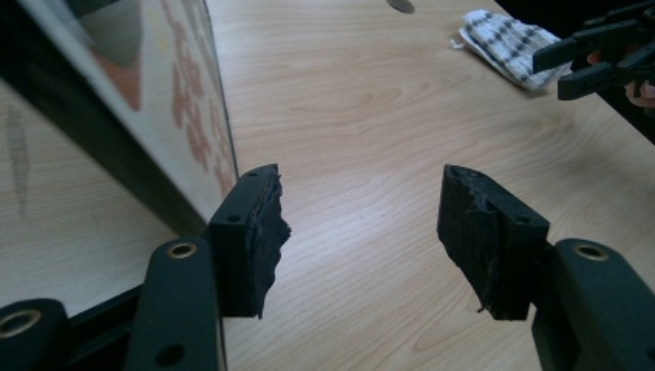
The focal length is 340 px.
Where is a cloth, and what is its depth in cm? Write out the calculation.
Position in the image: (505, 40)
Edges: (501, 72), (524, 25)
Size in pixels = sqrt((524 - 501)^2 + (72 - 25)^2) = 52 px
True size ≈ 7.0 cm
Depth = focal length * true size / size in pixels = 340 * 7.0 / 52 = 45.8 cm
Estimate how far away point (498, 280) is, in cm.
7.6
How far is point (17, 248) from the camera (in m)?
0.19
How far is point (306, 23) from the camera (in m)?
0.40
